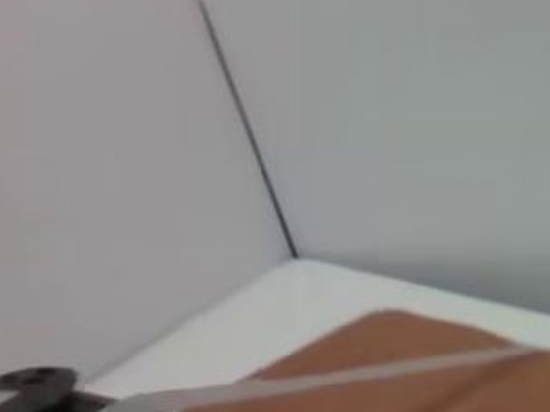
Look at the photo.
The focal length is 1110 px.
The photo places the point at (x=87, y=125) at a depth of 899 mm.
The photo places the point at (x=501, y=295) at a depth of 827 mm.
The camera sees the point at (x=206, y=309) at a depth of 979 mm.
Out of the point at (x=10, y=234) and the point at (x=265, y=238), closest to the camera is the point at (x=10, y=234).
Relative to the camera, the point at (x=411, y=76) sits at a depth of 788 mm.
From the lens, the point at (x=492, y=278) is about 825 mm away.
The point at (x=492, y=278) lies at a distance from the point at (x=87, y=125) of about 339 mm.
